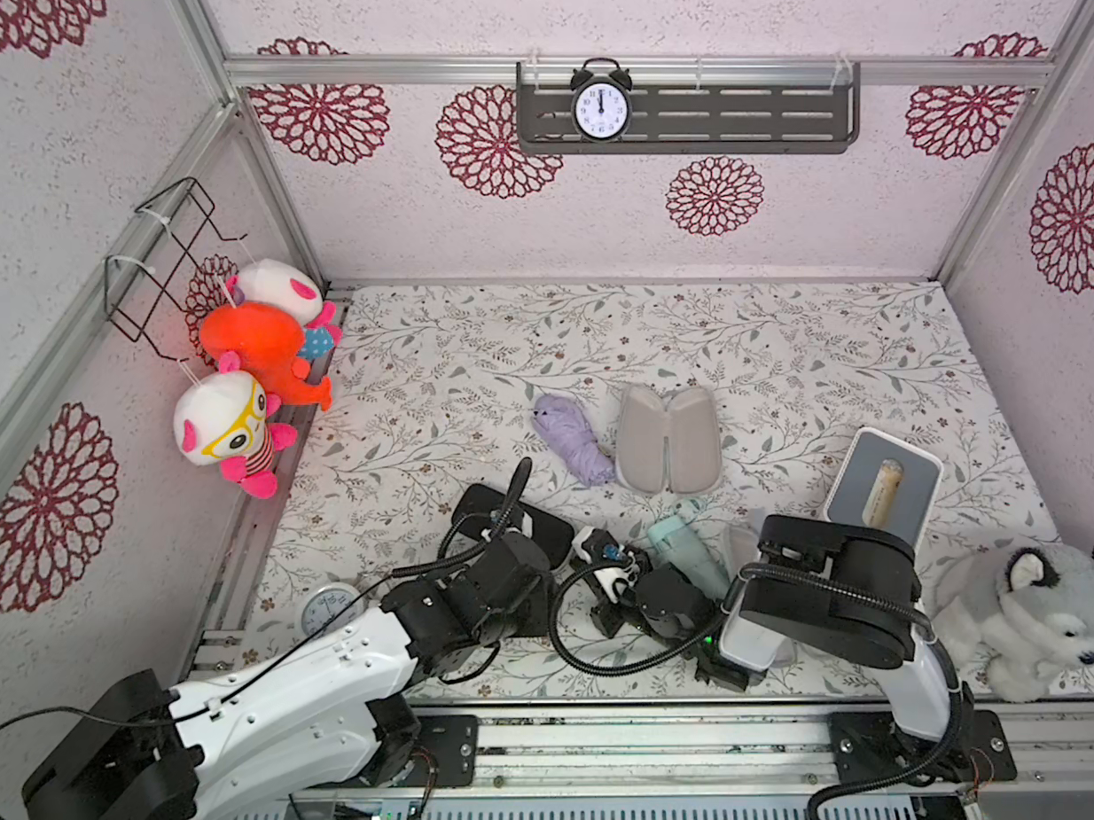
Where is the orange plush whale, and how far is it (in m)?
(250, 335), 0.911 m
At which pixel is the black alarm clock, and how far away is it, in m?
(601, 111), 0.921 m
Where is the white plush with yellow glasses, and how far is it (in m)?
(221, 417), 0.813 m
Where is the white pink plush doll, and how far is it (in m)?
(278, 286), 0.963 m
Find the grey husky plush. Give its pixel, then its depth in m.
(983, 604), 0.773 m
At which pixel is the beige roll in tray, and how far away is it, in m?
(886, 488), 0.947 m
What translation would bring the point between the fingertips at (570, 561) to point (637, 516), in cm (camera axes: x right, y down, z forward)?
9.4, -4.7, 5.4
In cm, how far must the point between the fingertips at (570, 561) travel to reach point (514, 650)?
12.9
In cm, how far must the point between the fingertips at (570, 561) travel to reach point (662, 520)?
14.0
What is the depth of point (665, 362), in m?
1.13
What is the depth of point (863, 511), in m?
0.90
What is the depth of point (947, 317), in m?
1.20
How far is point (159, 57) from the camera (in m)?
0.84
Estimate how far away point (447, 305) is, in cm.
121.3
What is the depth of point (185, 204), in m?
0.84
